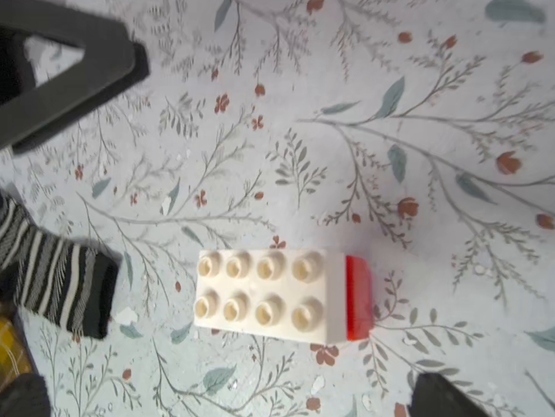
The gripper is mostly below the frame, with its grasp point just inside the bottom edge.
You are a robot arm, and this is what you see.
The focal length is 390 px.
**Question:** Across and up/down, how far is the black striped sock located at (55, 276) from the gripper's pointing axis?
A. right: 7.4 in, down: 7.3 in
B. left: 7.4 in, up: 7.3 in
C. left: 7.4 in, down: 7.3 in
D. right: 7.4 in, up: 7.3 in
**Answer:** C

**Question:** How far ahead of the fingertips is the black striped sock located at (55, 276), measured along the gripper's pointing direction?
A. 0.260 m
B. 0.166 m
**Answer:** A

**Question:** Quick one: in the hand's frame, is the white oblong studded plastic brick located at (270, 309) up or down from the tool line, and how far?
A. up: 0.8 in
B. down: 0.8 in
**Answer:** B

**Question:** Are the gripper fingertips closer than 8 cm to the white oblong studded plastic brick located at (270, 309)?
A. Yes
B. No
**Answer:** A

